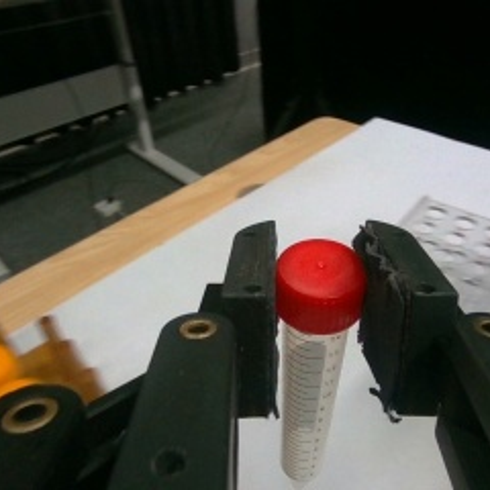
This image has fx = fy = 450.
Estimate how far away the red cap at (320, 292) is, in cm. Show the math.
Actual span ≈ 2.1 cm
Edge pixels: (320, 239), (320, 333)
Apparent span = 333 - 239 = 94 px
Depth = focal length · actual span / apparent span = 450 · 2.1 / 94 = 10.1 cm
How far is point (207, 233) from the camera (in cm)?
46.1
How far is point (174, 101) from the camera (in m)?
2.419
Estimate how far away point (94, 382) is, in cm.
24.4
